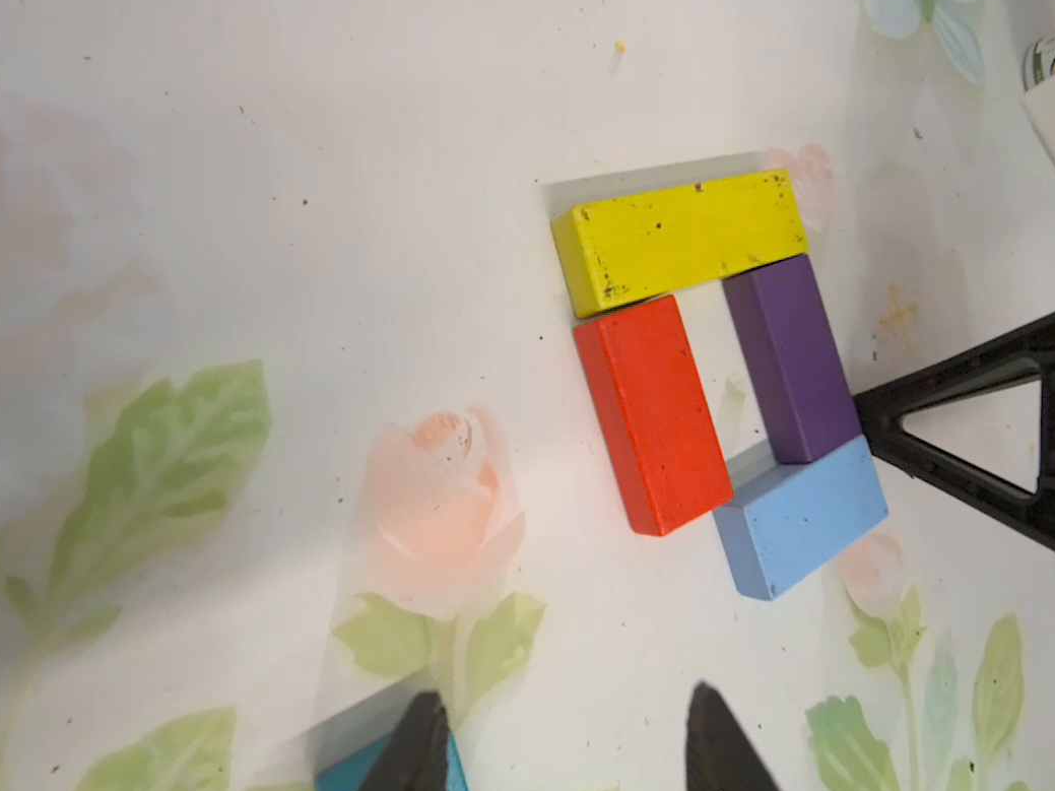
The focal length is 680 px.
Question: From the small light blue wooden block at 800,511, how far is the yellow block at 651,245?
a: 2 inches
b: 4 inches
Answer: b

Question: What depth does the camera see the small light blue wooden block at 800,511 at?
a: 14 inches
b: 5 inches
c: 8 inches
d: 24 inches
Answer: c

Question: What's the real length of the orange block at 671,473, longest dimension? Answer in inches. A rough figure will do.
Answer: 2 inches

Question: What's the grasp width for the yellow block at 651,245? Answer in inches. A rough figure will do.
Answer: 1 inch

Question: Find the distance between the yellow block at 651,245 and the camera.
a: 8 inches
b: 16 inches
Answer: a

